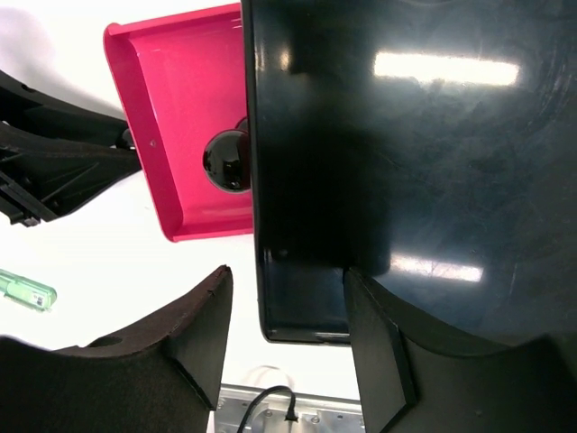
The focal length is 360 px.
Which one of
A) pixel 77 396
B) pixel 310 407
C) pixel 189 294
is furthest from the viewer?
pixel 310 407

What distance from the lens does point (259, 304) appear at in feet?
0.526

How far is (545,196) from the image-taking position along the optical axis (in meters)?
0.131

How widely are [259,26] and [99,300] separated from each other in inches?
15.51

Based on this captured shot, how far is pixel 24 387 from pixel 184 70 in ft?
0.946

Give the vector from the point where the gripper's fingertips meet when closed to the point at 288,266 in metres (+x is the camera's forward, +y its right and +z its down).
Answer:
(0.002, 0.000, -0.002)

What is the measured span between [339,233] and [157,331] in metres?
0.082

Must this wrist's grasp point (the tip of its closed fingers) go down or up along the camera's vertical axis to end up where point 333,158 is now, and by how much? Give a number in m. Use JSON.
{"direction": "up", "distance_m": 0.045}

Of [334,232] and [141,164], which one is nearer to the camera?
[334,232]

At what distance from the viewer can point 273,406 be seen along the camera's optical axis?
43.7cm

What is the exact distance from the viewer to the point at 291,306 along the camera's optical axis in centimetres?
15.8

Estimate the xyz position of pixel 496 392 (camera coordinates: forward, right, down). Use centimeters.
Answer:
(4.6, 2.6, 2.2)

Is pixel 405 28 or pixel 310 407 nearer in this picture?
pixel 405 28

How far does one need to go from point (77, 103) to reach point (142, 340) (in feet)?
1.043

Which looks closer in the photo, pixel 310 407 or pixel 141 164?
pixel 141 164

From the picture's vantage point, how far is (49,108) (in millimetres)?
260

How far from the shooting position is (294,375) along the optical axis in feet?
1.408

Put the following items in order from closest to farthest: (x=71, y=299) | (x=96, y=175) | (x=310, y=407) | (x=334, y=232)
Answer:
(x=334, y=232) < (x=96, y=175) < (x=71, y=299) < (x=310, y=407)

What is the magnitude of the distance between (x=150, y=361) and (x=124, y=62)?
270mm

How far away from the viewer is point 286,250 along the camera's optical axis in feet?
0.484

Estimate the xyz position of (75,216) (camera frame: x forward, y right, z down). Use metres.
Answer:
(0.363, -0.227, -0.004)

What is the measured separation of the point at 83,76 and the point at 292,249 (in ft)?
0.905

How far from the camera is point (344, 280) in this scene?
149 millimetres

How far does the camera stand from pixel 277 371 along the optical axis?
0.429 m

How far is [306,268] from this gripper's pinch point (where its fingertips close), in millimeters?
8

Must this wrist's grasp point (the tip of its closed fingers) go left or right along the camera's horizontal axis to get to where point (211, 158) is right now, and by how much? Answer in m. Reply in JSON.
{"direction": "left", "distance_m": 0.035}

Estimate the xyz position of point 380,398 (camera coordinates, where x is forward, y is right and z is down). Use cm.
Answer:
(9.0, 2.2, 4.5)
